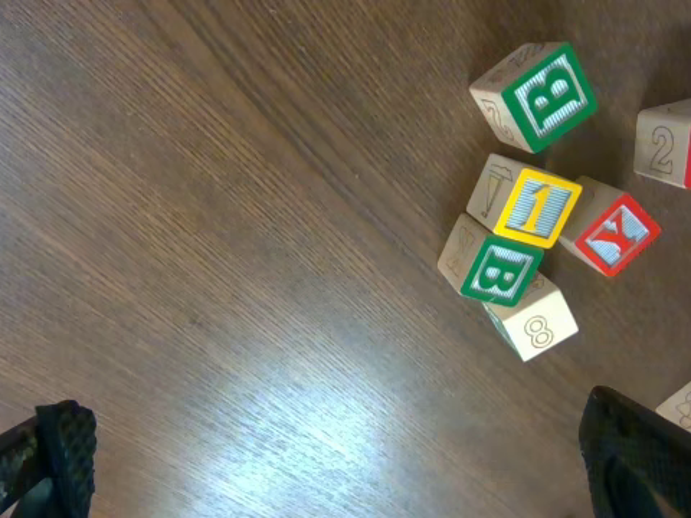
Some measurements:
The picture puts the yellow cube at (537,205) at a depth of 19.7 centimetres.
The camera sees the red cube at (618,233) at a depth of 20.9 centimetres.
The depth of the surface at (344,197) is 21.5 centimetres.
The direct distance between the yellow cube at (537,205) and the red cube at (618,233) works out to 4.3 centimetres.
